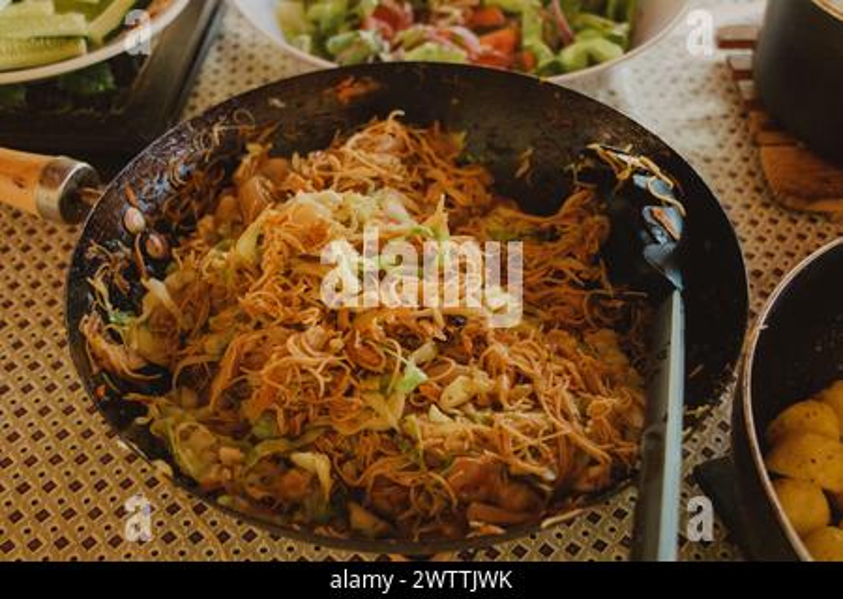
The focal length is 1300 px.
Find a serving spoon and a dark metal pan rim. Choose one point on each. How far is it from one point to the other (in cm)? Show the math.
Serving spoon: at (662, 281), depth ≈ 62.7 cm
Dark metal pan rim: at (358, 541), depth ≈ 53.3 cm
Gap in the image plane ≈ 17.8 cm
Depth gap = 62.7 - 53.3 = 9.4 cm
Distance = √(gap in the image plane² + depth gap²) = √(17.8² + 9.4²) = 20.1 cm
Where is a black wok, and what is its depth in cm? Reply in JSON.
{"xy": [499, 143], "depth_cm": 73.6}
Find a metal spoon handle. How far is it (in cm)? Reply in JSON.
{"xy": [662, 440], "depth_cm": 54.5}
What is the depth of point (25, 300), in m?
0.738
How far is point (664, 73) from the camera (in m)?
0.855
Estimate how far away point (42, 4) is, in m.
0.785
